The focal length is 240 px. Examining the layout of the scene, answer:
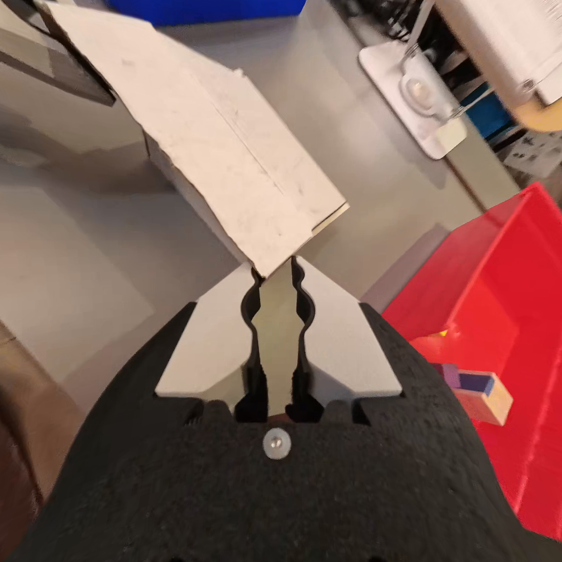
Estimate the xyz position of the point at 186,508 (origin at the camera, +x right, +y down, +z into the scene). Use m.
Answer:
(-0.017, 0.040, 0.041)

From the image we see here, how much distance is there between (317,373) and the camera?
6.8 cm

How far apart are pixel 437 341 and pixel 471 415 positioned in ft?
0.28

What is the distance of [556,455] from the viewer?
0.23 m

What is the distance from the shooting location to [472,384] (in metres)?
0.27

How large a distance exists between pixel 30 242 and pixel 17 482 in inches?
6.64

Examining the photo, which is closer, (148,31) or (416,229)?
(148,31)

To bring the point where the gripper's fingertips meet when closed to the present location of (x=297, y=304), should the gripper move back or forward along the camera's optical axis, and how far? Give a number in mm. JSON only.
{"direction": "back", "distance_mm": 40}

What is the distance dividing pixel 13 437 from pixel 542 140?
2.64m

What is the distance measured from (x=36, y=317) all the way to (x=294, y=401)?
20.8 centimetres

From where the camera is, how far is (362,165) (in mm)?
333

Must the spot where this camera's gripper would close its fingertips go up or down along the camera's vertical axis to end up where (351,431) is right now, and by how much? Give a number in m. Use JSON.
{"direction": "down", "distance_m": 0.048}

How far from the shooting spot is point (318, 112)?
0.33 meters

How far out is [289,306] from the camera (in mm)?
238

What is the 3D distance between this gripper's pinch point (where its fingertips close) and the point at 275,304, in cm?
8.9

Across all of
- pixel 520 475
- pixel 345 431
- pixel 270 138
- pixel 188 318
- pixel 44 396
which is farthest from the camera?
pixel 520 475

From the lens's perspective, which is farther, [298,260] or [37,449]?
[37,449]

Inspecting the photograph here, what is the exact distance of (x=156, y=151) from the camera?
20.1 cm

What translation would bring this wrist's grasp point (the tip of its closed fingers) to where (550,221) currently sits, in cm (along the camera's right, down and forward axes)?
(33.9, -6.0, 14.3)

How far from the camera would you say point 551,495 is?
0.21m

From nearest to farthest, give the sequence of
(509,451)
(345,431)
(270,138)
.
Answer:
(345,431)
(270,138)
(509,451)

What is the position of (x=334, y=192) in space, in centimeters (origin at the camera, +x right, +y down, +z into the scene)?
(4.6, -7.6, 20.2)

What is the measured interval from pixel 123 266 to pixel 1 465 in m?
0.16

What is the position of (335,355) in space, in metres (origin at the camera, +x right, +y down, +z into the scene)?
(0.017, 0.023, 0.073)

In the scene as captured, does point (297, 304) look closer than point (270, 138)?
Yes

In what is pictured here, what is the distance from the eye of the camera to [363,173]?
329 millimetres

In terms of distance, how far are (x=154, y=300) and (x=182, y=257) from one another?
4.4 centimetres
